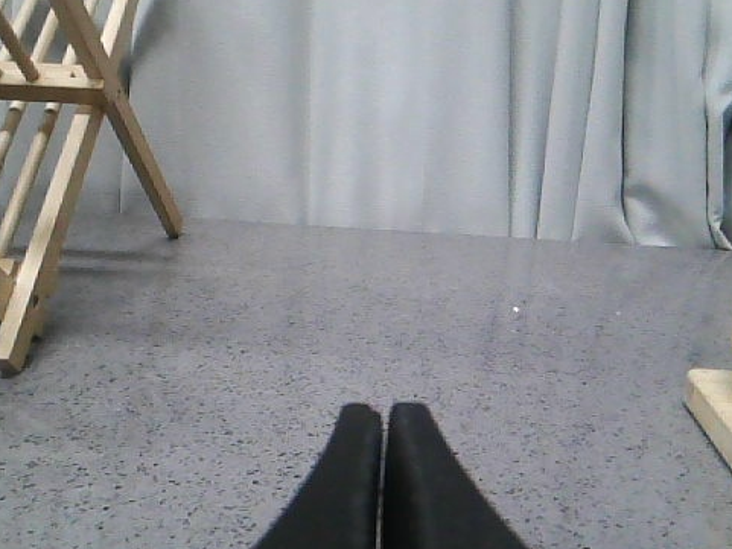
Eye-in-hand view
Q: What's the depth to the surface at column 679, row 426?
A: 0.372 metres
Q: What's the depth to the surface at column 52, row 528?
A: 0.283 metres
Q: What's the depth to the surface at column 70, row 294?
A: 0.515 metres
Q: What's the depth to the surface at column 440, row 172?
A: 0.699 metres
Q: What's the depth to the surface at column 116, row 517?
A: 0.289 metres
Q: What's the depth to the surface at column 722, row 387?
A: 0.372 metres
